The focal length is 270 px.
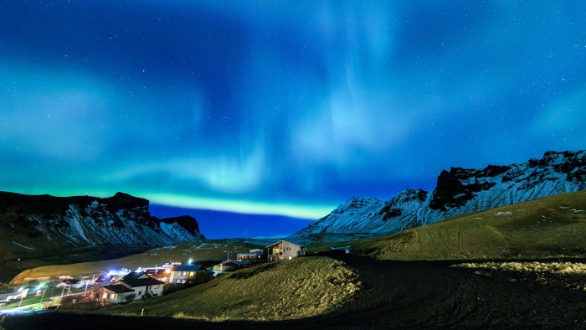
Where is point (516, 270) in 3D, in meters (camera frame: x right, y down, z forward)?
(25.59, 12.10, 30.75)

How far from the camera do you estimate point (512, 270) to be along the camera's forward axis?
102ft

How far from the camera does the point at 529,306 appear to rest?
18.8 metres

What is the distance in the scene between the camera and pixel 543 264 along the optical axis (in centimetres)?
3328

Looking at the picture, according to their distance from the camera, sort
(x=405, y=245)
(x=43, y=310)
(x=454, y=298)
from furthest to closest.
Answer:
(x=405, y=245)
(x=43, y=310)
(x=454, y=298)

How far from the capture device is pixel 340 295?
95.8ft

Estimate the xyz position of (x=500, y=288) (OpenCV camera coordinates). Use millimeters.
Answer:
(19054, 11356, 24750)

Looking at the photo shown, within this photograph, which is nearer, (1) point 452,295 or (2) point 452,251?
(1) point 452,295

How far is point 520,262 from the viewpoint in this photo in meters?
38.8

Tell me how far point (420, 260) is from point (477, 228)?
29130 millimetres

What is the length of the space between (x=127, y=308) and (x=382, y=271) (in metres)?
44.1

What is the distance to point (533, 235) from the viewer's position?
61.6 m

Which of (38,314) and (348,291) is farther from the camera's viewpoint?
(38,314)

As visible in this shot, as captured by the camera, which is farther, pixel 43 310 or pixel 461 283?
pixel 43 310

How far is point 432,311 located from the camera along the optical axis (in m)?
20.1

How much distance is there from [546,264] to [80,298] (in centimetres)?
9444

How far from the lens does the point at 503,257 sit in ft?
173

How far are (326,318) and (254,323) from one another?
249 inches

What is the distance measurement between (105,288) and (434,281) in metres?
70.1

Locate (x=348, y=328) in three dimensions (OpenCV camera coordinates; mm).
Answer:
(3798, 11165, 18359)

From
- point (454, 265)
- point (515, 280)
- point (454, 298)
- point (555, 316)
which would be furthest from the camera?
point (454, 265)

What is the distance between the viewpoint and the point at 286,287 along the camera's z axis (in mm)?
36406

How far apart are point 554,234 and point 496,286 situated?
2006 inches
